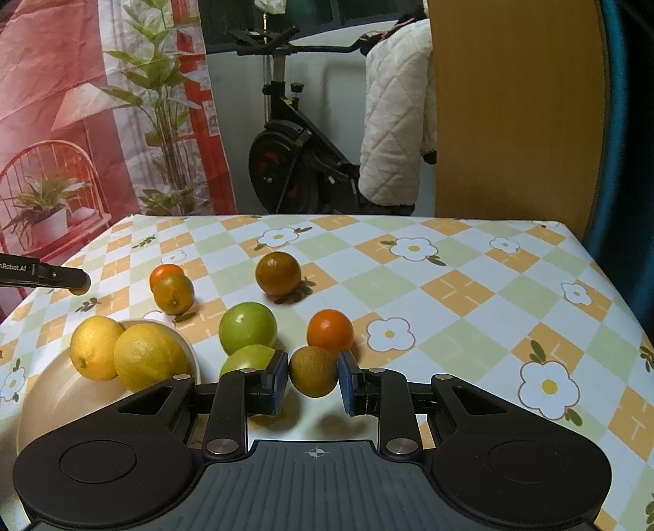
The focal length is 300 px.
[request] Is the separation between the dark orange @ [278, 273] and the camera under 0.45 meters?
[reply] yes
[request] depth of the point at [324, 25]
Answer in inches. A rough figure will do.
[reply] 44 inches
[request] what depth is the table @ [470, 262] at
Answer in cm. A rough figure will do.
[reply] 31 centimeters
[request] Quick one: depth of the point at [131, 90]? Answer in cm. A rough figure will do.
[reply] 72 centimeters
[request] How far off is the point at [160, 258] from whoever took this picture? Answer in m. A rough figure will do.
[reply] 0.41 meters
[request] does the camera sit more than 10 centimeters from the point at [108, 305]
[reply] yes
